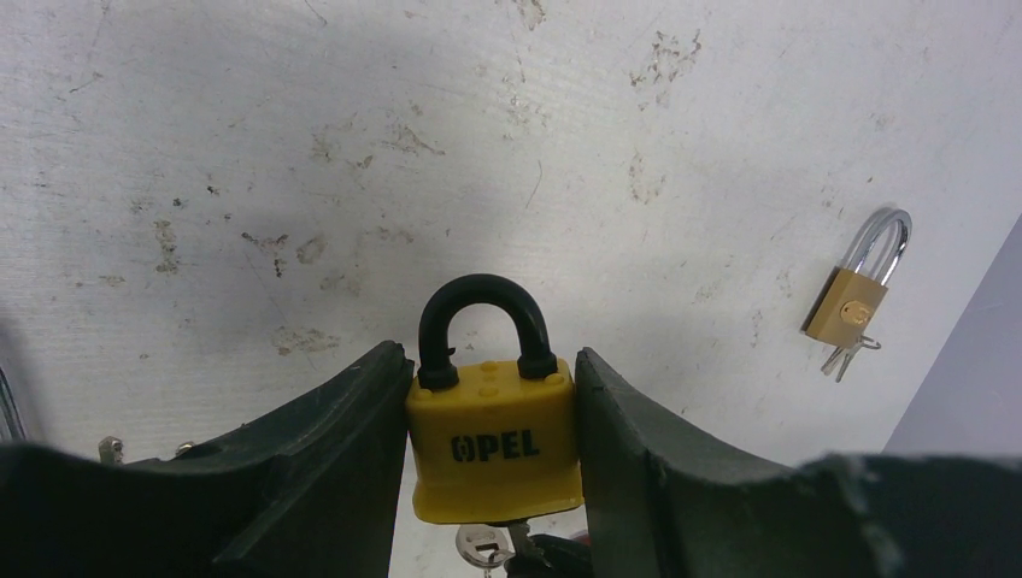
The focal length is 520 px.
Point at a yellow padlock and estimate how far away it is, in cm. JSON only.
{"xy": [491, 410], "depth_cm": 12.5}
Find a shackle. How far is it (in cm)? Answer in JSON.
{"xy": [474, 289], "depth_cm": 13.1}
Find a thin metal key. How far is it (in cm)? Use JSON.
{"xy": [835, 358], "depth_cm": 40.7}
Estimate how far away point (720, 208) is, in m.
0.259
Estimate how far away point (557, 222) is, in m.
0.210
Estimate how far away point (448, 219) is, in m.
0.185
